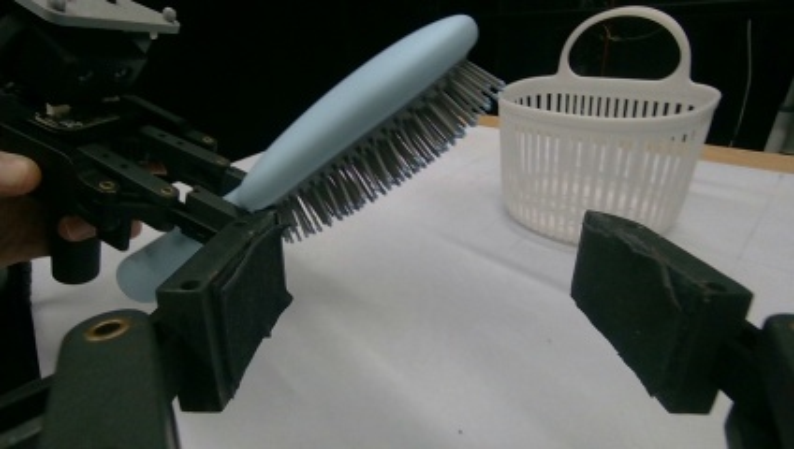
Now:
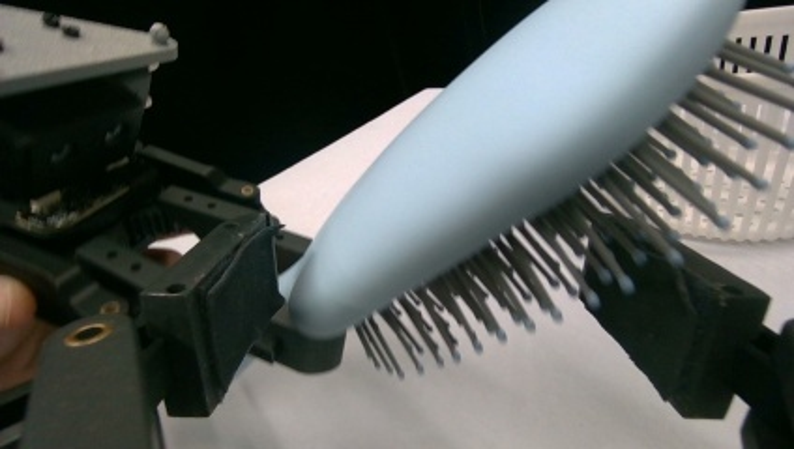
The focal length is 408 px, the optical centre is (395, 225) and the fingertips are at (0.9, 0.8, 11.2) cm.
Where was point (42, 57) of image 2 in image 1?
[92, 8]
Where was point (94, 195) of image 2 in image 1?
[94, 115]
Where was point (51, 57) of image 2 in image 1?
[97, 10]
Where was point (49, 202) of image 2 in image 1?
[61, 111]
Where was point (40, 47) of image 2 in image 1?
[92, 2]
